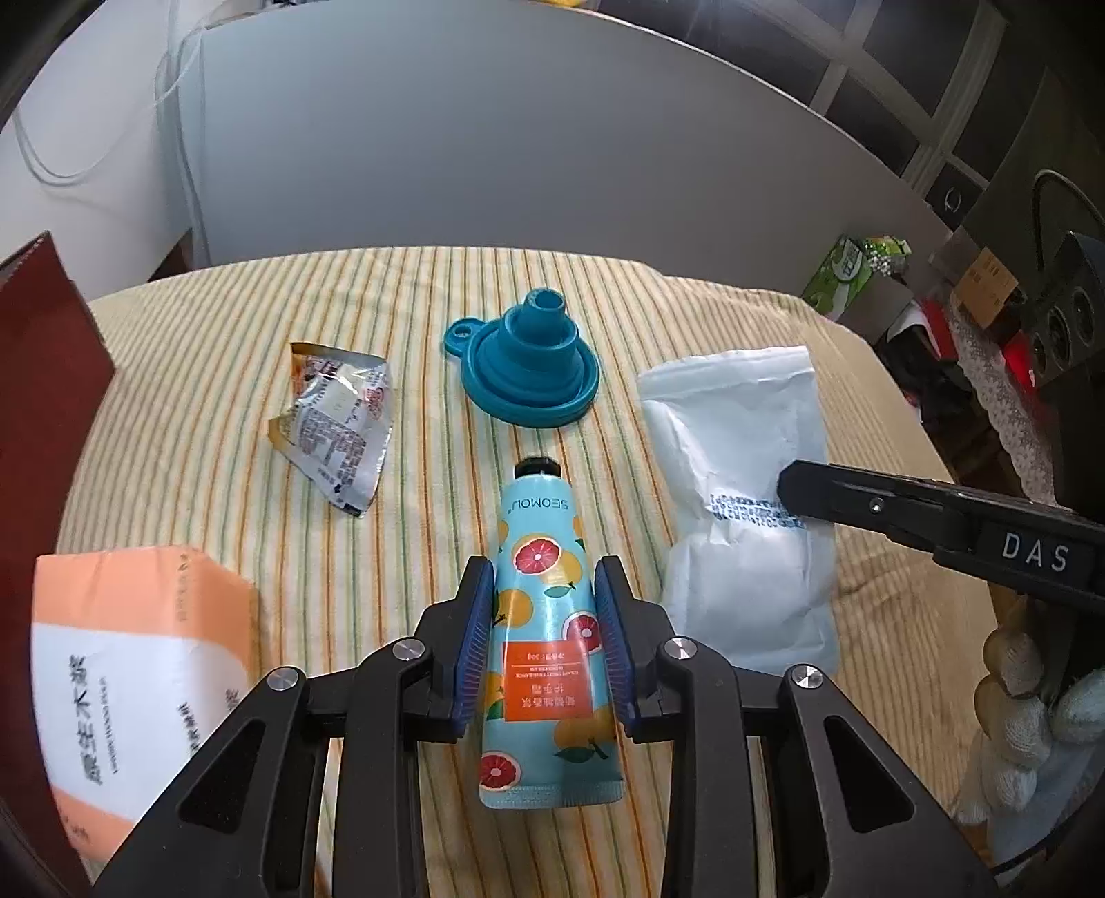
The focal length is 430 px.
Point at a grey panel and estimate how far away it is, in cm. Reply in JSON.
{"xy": [484, 139], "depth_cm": 43.6}
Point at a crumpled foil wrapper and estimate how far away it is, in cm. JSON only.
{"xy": [339, 429], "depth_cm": 14.0}
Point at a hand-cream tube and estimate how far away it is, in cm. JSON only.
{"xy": [546, 622], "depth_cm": 10.4}
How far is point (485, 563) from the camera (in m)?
0.116
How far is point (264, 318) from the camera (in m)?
0.181
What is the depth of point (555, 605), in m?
0.108
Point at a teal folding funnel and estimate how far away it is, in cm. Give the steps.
Position in the image: (532, 360)
Opposite edges: (503, 314), (555, 427)
Span in pixels = sqrt((555 - 503)^2 + (427 - 314)^2) = 124 px
True span: about 5.2 cm
Depth = focal length * true span / span in pixels = 430 * 5.2 / 124 = 18.0 cm
